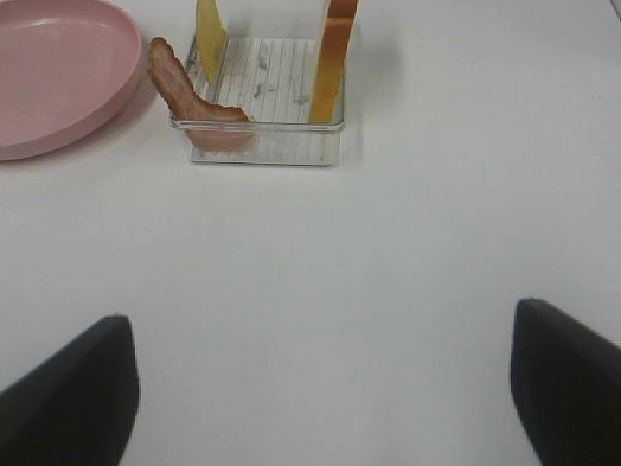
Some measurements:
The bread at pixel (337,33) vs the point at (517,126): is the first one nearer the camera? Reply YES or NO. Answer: YES
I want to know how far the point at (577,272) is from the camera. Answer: 0.412 m
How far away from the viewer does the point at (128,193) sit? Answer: 0.459 m
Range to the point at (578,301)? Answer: 0.398 m
